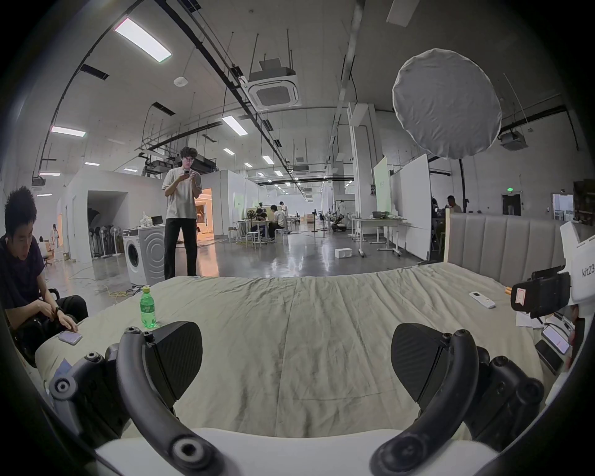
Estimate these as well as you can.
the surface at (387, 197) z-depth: 12.1 ft
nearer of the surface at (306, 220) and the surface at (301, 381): the surface at (301, 381)
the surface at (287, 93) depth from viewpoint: 8.7 ft
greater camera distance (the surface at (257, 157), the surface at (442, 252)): the surface at (257, 157)
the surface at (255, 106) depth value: 9.9 ft
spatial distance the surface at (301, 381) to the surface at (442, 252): 13.6 ft
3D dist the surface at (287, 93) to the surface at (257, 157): 17.2 ft
